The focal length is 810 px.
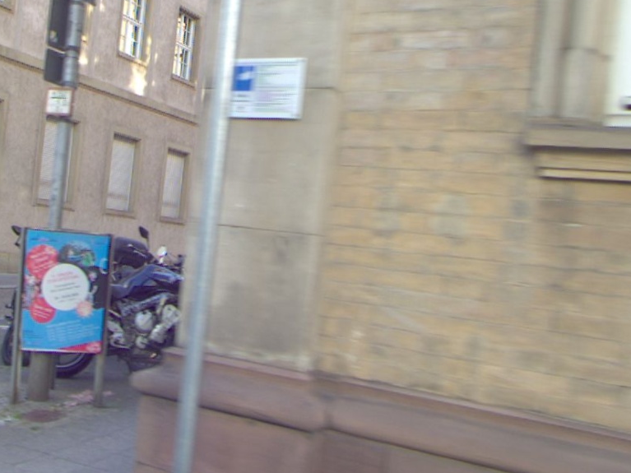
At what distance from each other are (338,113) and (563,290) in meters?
0.92

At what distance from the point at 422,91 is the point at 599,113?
1.77 ft

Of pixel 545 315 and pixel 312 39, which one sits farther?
pixel 312 39

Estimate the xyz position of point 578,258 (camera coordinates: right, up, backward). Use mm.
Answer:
(785, -67, -2670)

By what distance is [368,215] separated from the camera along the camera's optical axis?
2.93 metres

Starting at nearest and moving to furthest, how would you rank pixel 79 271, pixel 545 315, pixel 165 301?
pixel 545 315 < pixel 79 271 < pixel 165 301

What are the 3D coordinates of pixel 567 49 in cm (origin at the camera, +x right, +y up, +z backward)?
(77, 56, -273)

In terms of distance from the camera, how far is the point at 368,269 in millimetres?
2926

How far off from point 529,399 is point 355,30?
1.34 meters

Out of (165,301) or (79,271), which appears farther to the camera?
(165,301)

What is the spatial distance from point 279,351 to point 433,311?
1.81ft

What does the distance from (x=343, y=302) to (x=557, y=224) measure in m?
0.74

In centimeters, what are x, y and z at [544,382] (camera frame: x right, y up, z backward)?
(70, -44, -269)

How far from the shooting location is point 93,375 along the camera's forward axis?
7.03 meters

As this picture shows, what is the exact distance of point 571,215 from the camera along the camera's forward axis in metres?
2.68

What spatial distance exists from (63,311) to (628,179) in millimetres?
4246

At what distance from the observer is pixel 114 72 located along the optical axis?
21804 millimetres

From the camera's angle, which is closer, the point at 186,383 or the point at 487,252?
the point at 487,252

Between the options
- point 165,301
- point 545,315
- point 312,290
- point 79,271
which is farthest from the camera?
point 165,301

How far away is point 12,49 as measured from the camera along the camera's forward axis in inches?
709

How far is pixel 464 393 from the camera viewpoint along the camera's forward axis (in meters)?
2.77

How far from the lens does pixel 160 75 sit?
2381 cm

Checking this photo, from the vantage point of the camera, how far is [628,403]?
2598 mm
